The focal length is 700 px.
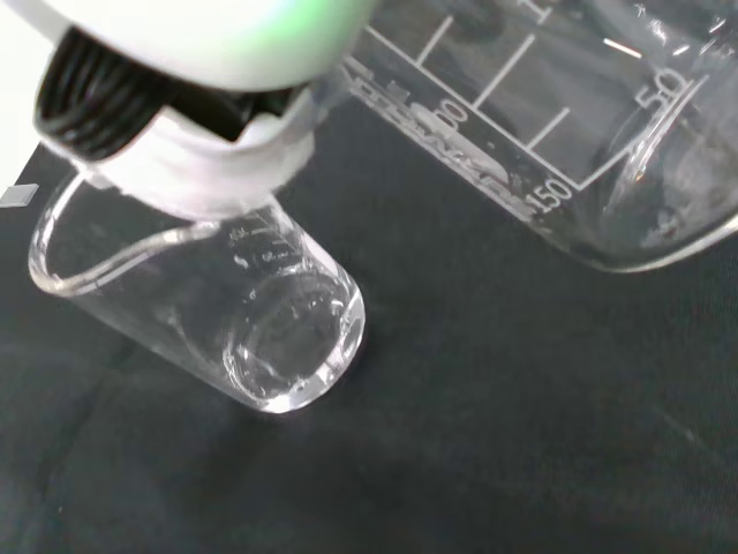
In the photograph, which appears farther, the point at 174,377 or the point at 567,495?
the point at 174,377

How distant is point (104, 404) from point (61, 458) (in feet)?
0.094

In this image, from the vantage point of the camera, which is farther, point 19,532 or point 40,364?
point 40,364

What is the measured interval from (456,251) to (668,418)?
0.321 feet

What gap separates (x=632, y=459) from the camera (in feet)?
0.617

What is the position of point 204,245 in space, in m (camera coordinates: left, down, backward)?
(0.048, -0.009, -0.203)

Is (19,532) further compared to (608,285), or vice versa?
(19,532)

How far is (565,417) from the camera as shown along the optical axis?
204 mm

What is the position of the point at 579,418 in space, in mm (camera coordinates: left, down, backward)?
(-59, 40, -202)

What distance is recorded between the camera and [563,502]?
191 millimetres

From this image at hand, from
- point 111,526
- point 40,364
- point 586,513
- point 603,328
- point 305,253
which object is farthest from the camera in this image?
point 40,364

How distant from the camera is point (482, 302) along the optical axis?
0.791 feet

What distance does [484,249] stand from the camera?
0.254 meters

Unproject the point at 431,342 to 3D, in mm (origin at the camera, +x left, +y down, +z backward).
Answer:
(-21, 22, -243)

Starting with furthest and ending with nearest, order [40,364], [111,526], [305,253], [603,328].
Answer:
[40,364] → [111,526] → [305,253] → [603,328]

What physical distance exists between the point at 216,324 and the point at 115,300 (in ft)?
0.106

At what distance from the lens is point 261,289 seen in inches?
8.83

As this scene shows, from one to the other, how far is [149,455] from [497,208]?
6.64 inches

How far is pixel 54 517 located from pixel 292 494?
121 mm

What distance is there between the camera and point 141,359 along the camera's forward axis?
1.058 ft

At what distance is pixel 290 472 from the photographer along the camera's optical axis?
244 mm

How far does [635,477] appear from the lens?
0.185 meters

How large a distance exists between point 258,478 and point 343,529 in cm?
4.3
